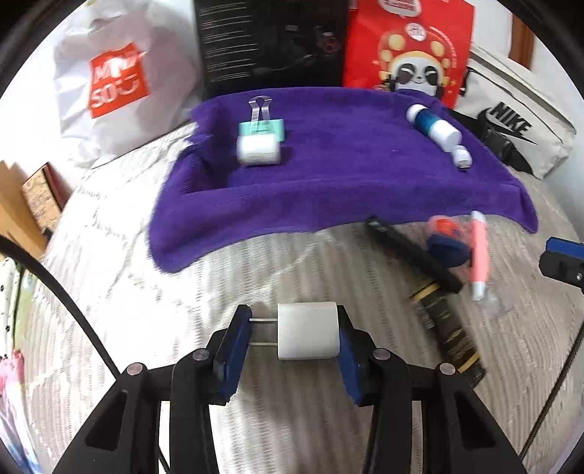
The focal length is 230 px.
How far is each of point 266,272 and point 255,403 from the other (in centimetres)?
7.9

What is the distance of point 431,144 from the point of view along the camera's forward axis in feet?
0.769

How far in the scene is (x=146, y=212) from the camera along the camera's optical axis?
0.583 ft

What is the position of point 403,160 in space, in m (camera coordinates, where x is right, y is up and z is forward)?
(0.115, 0.081, 0.207)

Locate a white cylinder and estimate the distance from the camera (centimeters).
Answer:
[258,150], 17.7 centimeters

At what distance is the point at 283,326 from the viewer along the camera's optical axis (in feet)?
0.314

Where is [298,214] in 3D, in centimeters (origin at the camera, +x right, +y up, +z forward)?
(0.4, 1.5, 14.5)

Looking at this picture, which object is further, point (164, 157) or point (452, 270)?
point (164, 157)

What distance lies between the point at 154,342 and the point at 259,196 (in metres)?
0.112

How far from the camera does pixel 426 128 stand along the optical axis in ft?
0.765

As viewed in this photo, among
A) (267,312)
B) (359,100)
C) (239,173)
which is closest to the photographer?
(267,312)

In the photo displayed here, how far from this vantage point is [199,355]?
0.072 m

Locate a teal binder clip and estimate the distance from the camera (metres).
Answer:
(261, 126), 0.212 metres

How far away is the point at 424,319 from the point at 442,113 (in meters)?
0.309

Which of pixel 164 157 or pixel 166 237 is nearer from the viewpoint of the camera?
pixel 166 237

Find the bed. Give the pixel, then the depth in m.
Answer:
(146, 292), 0.131 m

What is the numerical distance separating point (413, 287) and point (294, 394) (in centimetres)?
9.9

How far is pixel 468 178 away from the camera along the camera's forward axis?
7.82 inches

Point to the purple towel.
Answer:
[331, 188]

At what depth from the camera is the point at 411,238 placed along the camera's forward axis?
154 mm

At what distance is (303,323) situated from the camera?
9.6 centimetres

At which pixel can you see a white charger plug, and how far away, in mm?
[308,336], 93 mm
